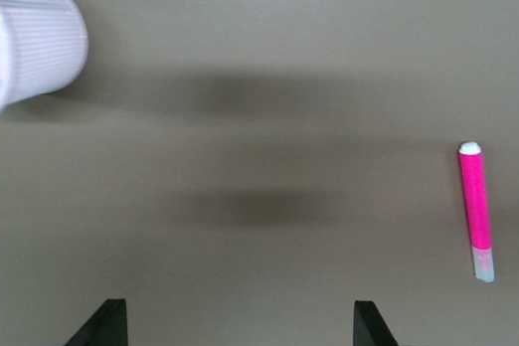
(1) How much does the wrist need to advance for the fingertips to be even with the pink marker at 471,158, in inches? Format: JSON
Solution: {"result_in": 5.5}
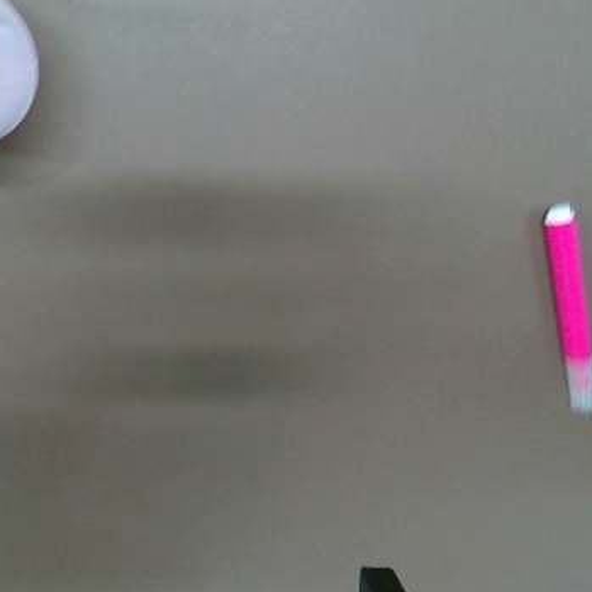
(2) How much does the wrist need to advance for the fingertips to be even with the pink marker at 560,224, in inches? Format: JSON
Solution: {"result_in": 8.3}
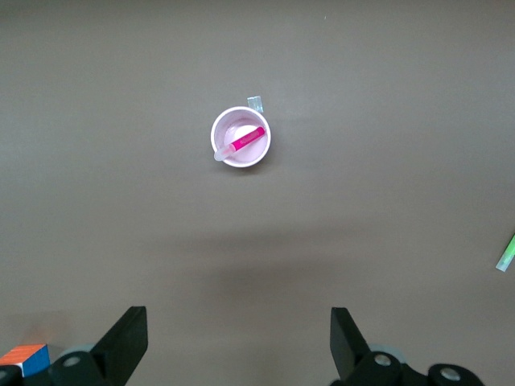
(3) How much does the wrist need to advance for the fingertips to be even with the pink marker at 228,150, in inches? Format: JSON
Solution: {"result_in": 12.3}
